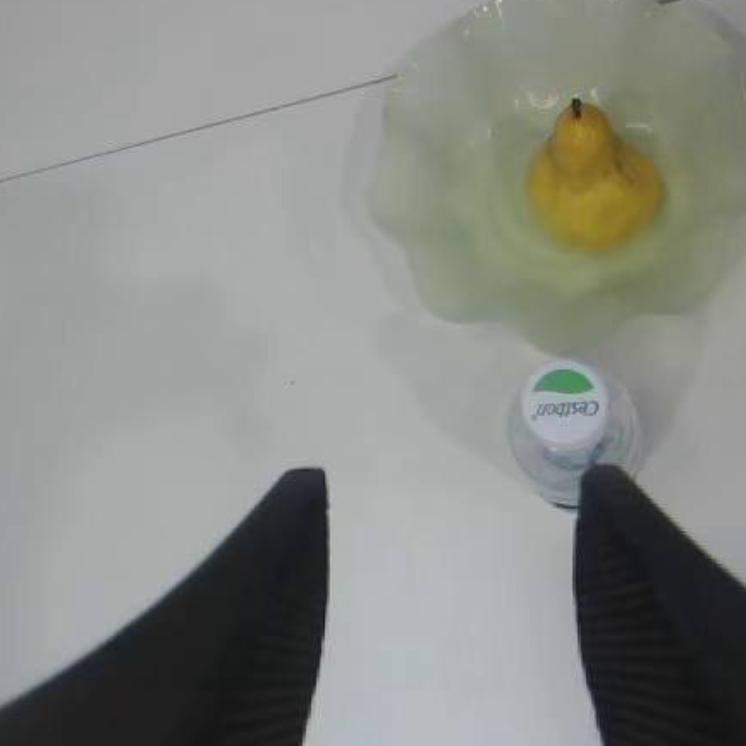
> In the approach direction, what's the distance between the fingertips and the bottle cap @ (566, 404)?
0.169 m
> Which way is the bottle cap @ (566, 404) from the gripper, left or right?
Right
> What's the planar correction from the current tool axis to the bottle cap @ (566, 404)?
0.044 m to the right, 0.069 m down
